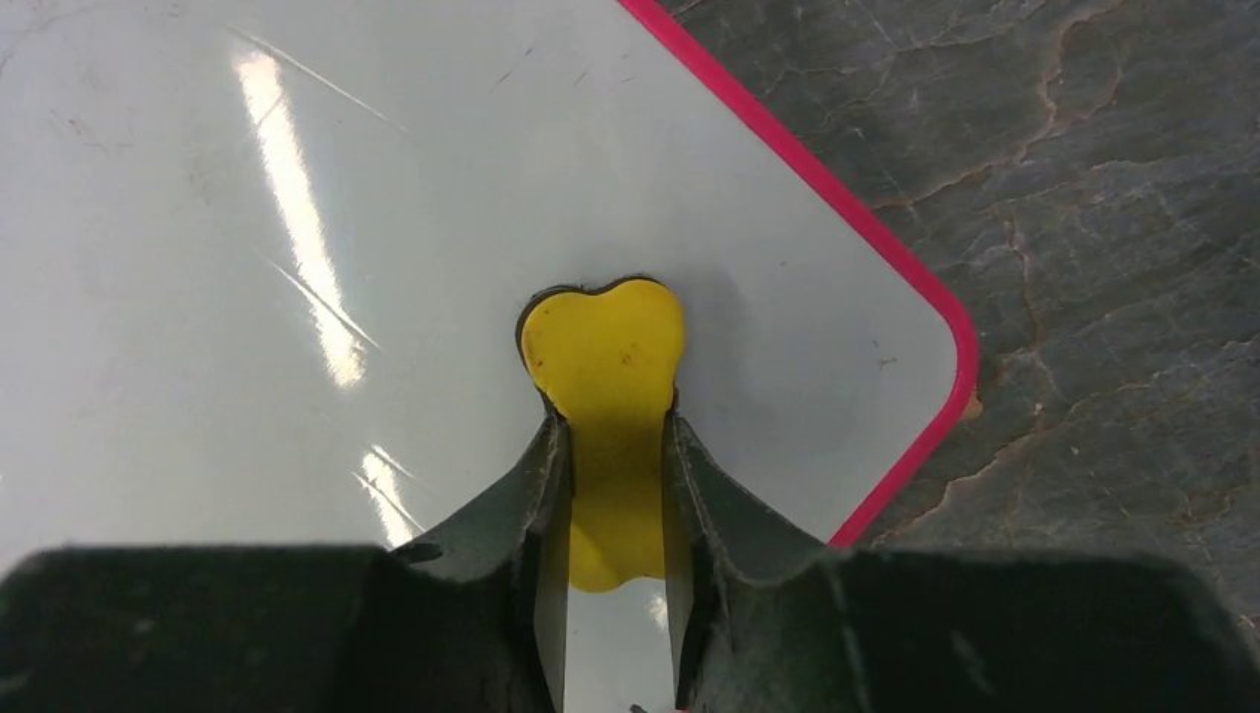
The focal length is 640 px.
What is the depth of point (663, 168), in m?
0.15
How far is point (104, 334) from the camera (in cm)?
14.5
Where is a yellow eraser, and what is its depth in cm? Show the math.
Pixel: (606, 364)
Endpoints: (593, 293), (654, 577)
Apparent span = √((654 - 593)² + (577 - 293)²) = 290 px
Actual span ≈ 6.7 cm
Depth = focal length × actual span / apparent span = 640 × 6.7 / 290 = 14.8 cm
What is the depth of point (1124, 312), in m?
0.18
